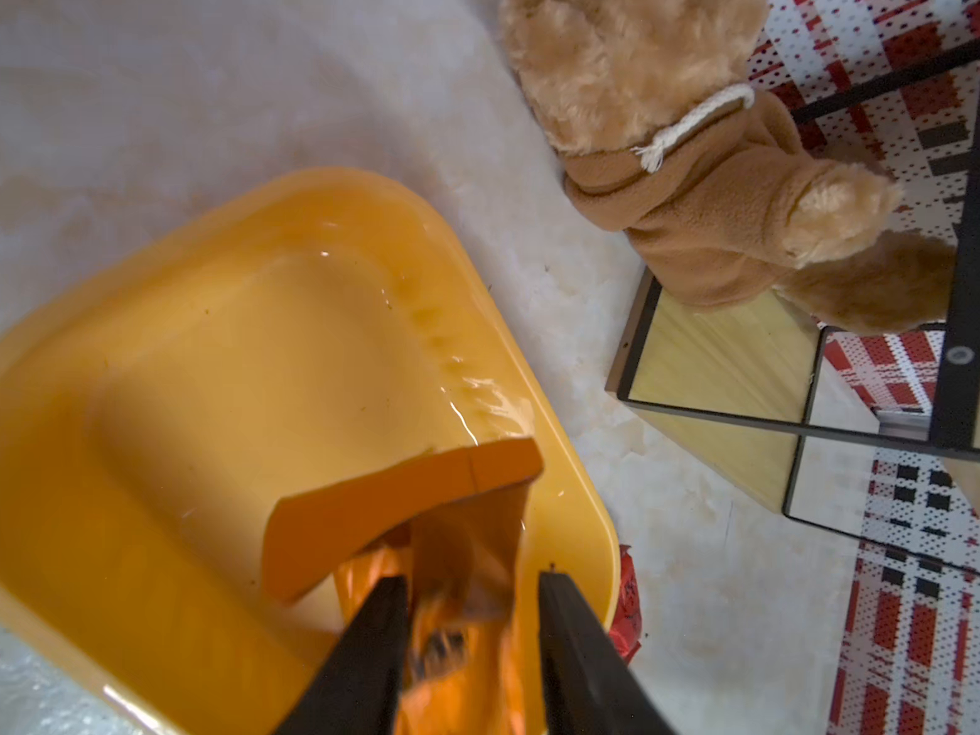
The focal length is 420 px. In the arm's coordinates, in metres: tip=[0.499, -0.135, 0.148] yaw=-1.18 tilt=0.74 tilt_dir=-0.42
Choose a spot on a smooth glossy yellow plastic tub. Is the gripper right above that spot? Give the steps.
Smooth glossy yellow plastic tub: pixel (294, 347)
Going straight down, the gripper lands at: (469, 597)
Error right in the picture ≈ -0.013 m
Error up in the picture ≈ 0.056 m
Picture right, in the arm's axes = (cos(yaw), sin(yaw)) = (cos(-1.18), sin(-1.18)) = (0.381, -0.925)
Picture up, in the arm's axes = (-sin(yaw), cos(yaw)) = (0.925, 0.381)
Move = error right × picture right + error up × picture up = -0.013 × (0.381, -0.925) + 0.056 × (0.925, 0.381) = (0.047, 0.033) m
Target = tip + move = (0.499, -0.135) + (0.047, 0.033) = (0.546, -0.102) m
Length of the move = √(0.047² + 0.033²) = 0.057 m
Lined up (within 0.02 m)? 0.057 ≥ 0.02, so no
